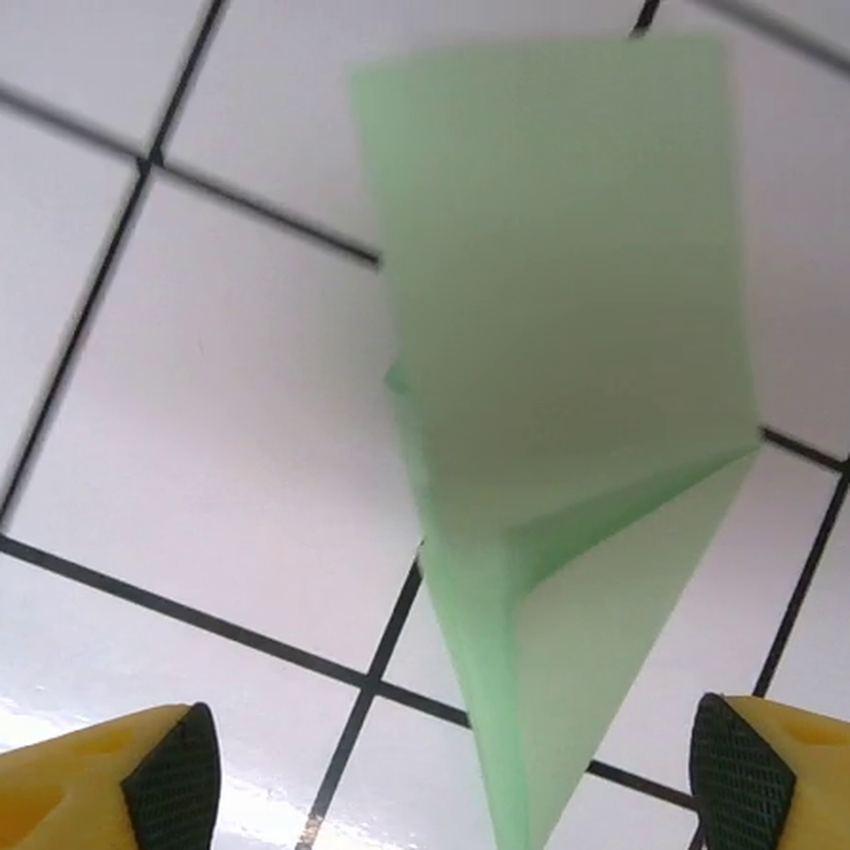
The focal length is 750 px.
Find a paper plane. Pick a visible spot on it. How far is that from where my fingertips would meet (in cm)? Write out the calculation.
Where the fingertips would meet: at (455, 741), depth ≈ 9.3 cm
Paper plane: at (573, 381), depth ≈ 19.6 cm
Forward = object depth − fingertip depth = 19.6 − 9.3 = 10.3 cm
Right of the fingertips ≈ 3.3 cm
Down from the fingertips ≈ -5.6 cm
Distance = √(forward² + right² + down²) = √(10.3² + 3.3² + (-5.6)²) = 12.2 cm
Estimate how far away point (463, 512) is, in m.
0.194
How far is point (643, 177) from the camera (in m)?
0.196
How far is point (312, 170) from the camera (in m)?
0.187
